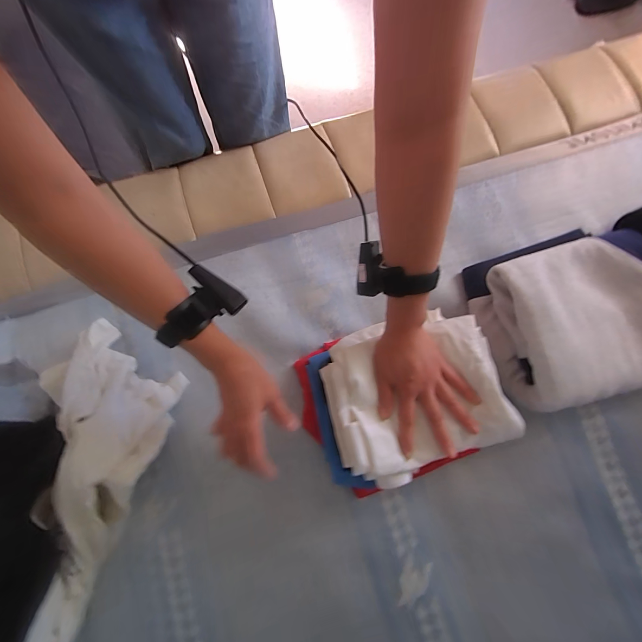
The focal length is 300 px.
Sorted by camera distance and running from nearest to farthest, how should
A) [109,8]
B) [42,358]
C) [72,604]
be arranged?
[109,8]
[72,604]
[42,358]

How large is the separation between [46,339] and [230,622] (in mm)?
537

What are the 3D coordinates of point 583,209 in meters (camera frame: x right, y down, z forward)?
(0.466, -0.199, 0.541)

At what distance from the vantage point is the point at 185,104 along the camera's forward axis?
0.516m

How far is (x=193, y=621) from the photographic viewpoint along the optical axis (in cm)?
44.1

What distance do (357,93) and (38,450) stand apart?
1335 mm

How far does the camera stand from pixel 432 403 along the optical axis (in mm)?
398

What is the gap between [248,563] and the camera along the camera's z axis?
1.488ft

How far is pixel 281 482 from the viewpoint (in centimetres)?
48.9

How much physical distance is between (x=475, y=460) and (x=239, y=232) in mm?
590

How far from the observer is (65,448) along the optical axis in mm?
420

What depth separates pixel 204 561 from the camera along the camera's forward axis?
0.455 m

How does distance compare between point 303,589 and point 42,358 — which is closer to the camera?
point 303,589

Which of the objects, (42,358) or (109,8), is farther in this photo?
(42,358)

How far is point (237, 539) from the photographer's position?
462mm

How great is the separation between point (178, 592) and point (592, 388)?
64.8 cm

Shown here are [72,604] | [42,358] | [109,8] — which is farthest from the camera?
[42,358]

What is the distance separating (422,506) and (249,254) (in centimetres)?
50.3

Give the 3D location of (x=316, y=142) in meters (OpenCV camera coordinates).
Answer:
(-0.008, -0.371, 0.634)

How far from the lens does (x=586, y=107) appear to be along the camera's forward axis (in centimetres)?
64.0

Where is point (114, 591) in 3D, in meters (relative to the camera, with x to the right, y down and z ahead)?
(-0.297, 0.387, 0.436)

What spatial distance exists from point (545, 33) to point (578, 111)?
983mm
